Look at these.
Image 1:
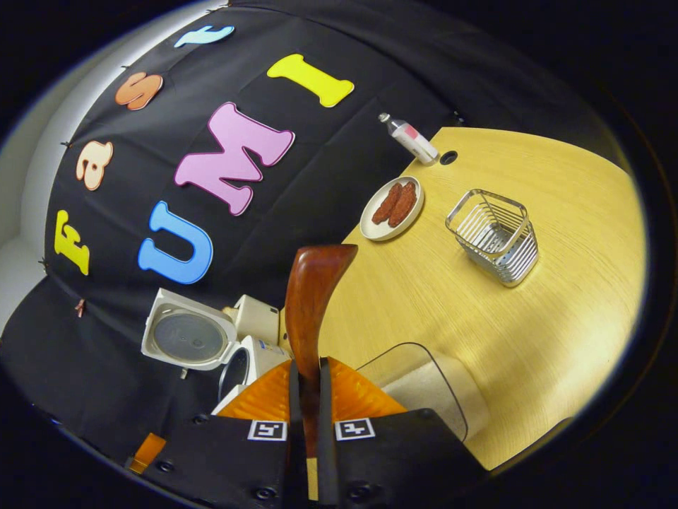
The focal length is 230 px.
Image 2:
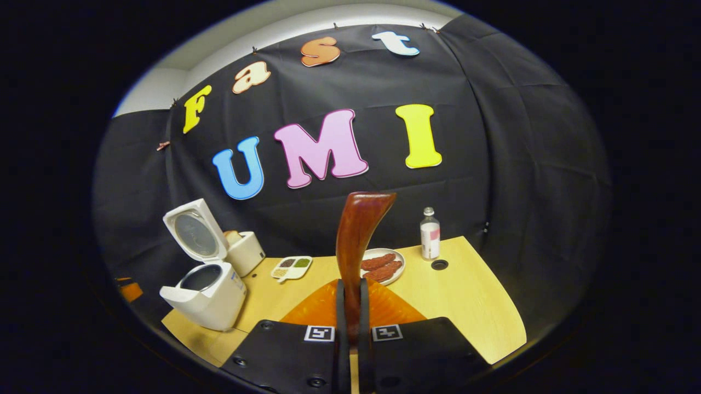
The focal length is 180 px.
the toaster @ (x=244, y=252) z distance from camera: 0.642 metres
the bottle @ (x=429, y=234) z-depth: 0.470 metres
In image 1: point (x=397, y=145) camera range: 0.697 metres
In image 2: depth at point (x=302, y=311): 0.084 metres
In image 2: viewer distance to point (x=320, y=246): 0.797 metres
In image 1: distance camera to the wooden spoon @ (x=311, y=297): 0.102 metres
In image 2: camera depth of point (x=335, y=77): 0.583 metres
